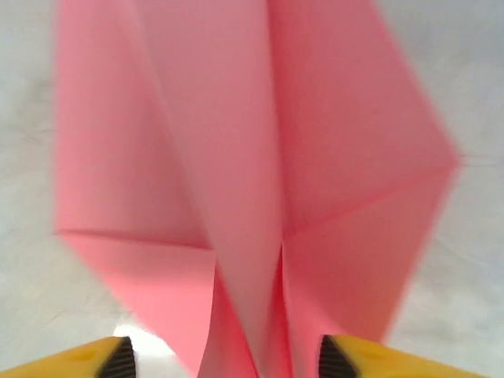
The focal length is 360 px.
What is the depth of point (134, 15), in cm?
10.2
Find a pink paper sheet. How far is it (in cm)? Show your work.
Position in the image: (256, 161)
Edge pixels: (56, 216), (434, 216)
Apparent size = 434 - 56 = 378 px
True size ≈ 12.2 cm
Distance from the camera = focal length · true size / apparent size = 360 · 12.2 / 378 = 11.6 cm
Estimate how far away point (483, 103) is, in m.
0.100
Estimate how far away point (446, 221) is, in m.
0.108
